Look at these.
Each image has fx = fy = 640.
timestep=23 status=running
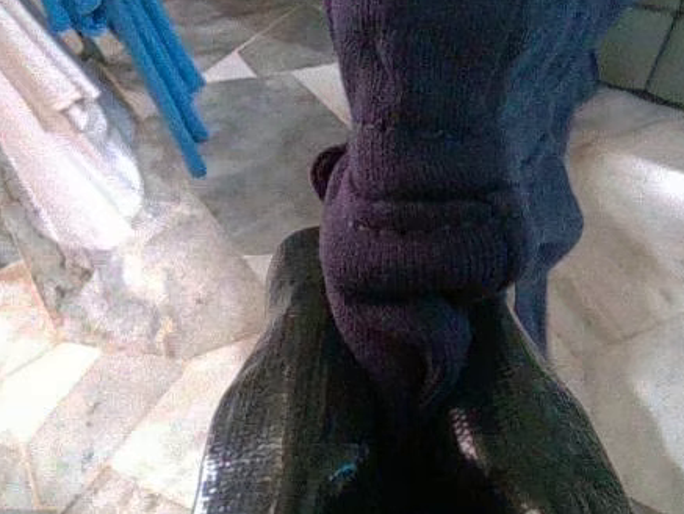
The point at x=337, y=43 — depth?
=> 6.5 cm
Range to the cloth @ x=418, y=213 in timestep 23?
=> 6.2 cm
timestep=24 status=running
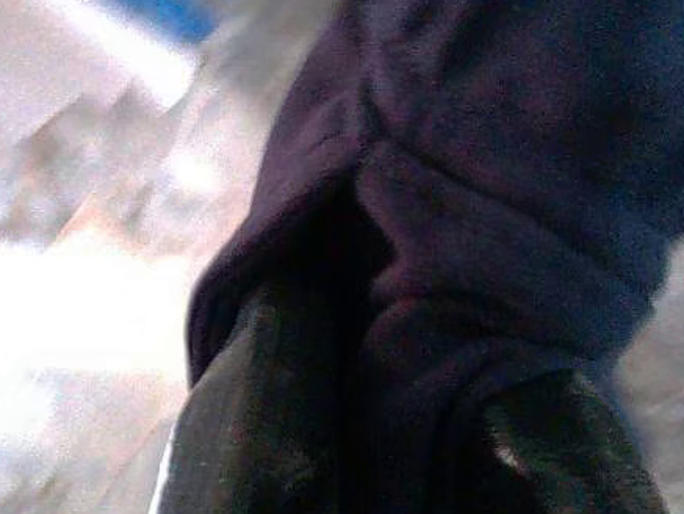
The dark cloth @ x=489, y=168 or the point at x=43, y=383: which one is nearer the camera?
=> The dark cloth @ x=489, y=168
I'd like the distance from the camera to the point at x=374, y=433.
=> 6.9 cm
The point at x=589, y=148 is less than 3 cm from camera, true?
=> No
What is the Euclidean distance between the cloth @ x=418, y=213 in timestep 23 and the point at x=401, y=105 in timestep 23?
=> 1.1 cm
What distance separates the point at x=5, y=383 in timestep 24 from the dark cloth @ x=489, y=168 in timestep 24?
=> 116.7 cm
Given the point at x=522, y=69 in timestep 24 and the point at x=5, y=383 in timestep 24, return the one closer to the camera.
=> The point at x=522, y=69 in timestep 24
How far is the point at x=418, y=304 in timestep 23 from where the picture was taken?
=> 6.2 cm
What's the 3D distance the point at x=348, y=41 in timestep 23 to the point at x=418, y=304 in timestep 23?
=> 2.7 cm
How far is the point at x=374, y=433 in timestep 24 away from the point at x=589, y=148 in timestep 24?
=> 3.9 cm
